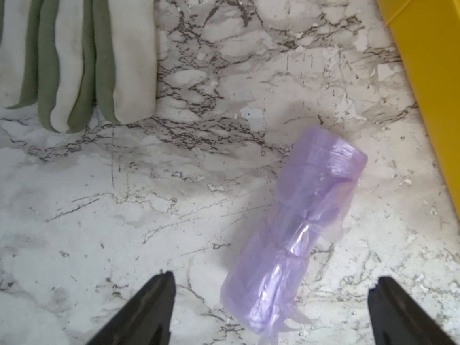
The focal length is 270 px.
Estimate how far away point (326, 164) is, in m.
0.144
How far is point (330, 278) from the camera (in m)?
0.174
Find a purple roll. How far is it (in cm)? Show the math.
Location: (320, 173)
Endpoints: (249, 329), (345, 141)
Span in pixels = √((345 - 249)² + (329 - 141)²) = 211 px
True span ≈ 10.6 cm
Depth = focal length · true span / span in pixels = 270 · 10.6 / 211 = 13.6 cm
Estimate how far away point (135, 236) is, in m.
0.178
